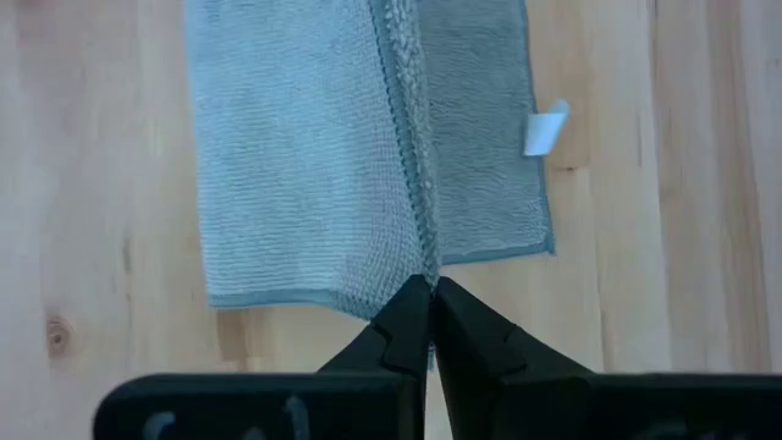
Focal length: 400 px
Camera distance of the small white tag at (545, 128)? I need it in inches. About 8.1 inches from the camera.
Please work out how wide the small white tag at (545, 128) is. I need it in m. I'd estimate 0.019 metres.
